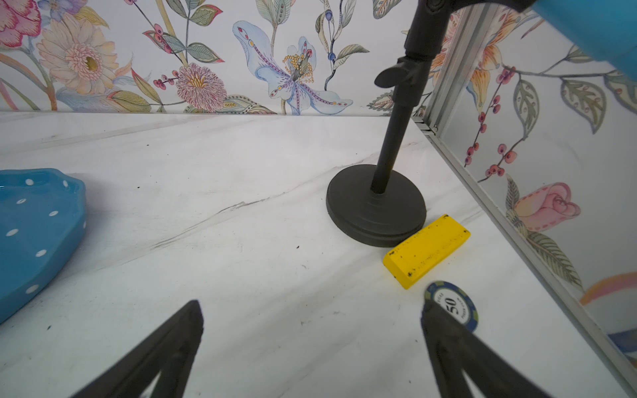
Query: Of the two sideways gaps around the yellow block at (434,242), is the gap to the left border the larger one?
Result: yes
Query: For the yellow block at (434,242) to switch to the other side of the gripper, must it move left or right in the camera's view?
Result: left
